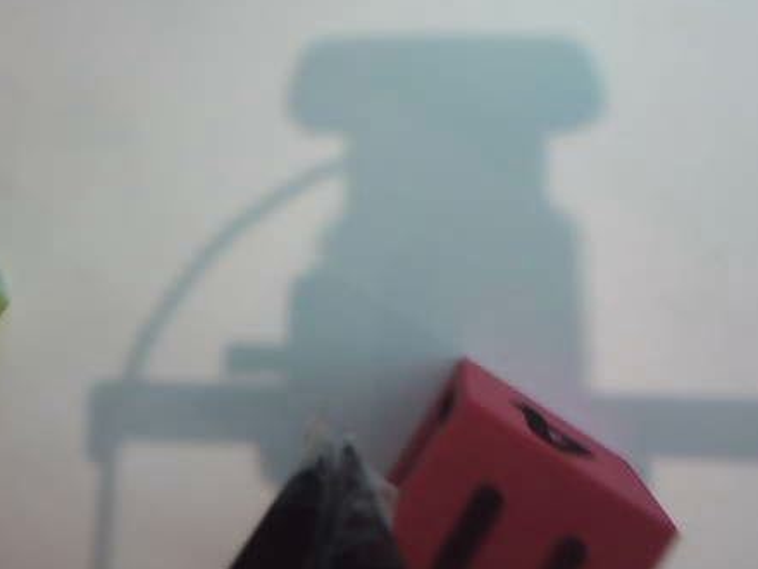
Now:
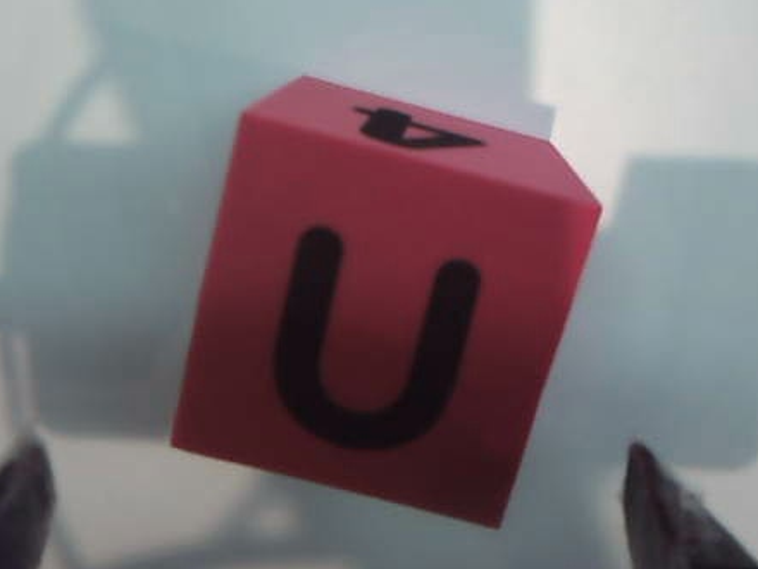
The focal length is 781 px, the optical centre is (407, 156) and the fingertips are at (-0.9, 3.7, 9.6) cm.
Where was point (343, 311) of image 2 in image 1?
[490, 550]
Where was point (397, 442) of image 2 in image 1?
out of view
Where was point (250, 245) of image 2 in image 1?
[440, 484]
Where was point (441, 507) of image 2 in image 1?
out of view
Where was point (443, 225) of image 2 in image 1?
[572, 510]
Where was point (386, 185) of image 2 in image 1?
[542, 472]
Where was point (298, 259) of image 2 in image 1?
[470, 505]
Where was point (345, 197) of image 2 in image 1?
[513, 471]
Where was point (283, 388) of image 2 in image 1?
out of view
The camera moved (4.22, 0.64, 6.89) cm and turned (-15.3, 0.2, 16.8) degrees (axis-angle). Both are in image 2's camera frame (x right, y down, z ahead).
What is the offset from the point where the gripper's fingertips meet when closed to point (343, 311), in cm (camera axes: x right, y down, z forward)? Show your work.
In image 1: (490, 550)
Lens distortion: small
Corrected for the turn = (490, 550) rotated by (15.3, -0.2, -16.8) degrees = (553, 281)
Disparity in x = 553 - 343 = 210 px
Pixels from centre = 553 - 407 = 146 px
Depth = (focal length × move right - pixels from centre × move ahead) / disparity = (781 × 4.22 - 146 × 6.89) / 210 = (3295.82 - 1005.94) / 210 = 2289.88 / 210 = 10.9 cm
Right of the camera = (x - centre x) × depth / focal length = (343 - 407) × 10.9 / 781 = -0.9 cm
Down from the camera = (y - centre y) × depth / focal length = (311 - 156) × 10.9 / 781 = 2.2 cm
From the fingertips = (right, down, depth) - fingertips = (-0.9, 2.2, 10.9) - (-0.9, 3.7, 9.6) = (0.0, -1.5, 1.3) cm
Would the fingertips close on that exact spot? no
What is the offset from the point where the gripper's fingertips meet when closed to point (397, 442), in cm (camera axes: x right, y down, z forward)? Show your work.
In image 1: out of view, so can't triangulate
Estimated depth ≈ 11.5 cm
Right of the camera = (x - centre x) × depth / focal length = (397 - 407) × 11.5 / 781 = -0.1 cm
Down from the camera = (y - centre y) × depth / focal length = (442 - 156) × 11.5 / 781 = 4.2 cm
From the fingertips = (right, down, depth) - fingertips = (-0.1, 4.2, 11.5) - (-0.9, 3.7, 9.6) = (0.8, 0.5, 1.9) cm
Would the fingertips close on that exact spot? maybe
